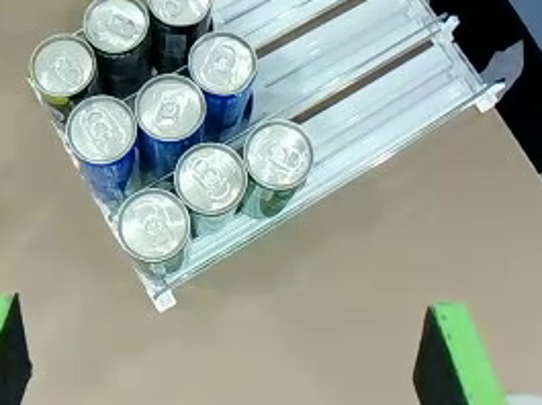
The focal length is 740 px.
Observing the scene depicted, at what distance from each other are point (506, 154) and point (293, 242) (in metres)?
0.229

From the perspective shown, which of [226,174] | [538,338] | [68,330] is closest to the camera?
[226,174]

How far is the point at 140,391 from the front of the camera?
621mm

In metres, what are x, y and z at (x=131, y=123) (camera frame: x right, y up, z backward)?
(-0.099, 0.056, -0.517)

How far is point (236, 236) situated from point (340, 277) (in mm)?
101

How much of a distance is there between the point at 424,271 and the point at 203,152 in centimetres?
26.0

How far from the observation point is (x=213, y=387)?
0.628m

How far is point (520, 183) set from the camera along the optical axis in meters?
0.693

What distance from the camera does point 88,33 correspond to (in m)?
0.545

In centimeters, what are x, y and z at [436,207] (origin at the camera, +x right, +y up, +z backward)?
(15.5, -0.7, -67.9)

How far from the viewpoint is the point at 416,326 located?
25.81 inches

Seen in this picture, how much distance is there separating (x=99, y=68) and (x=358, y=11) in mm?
273

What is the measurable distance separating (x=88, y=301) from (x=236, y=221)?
0.485 feet

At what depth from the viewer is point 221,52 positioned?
538mm

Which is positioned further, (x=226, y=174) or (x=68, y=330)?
(x=68, y=330)

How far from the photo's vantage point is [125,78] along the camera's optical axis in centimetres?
58.1

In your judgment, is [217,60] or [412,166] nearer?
[217,60]

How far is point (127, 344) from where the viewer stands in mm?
627

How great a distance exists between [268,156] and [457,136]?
25.0cm

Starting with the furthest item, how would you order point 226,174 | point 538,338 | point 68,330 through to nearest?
point 538,338, point 68,330, point 226,174

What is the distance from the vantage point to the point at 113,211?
0.636 meters

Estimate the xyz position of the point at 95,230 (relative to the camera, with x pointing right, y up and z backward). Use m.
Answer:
(-0.156, -0.026, -0.643)
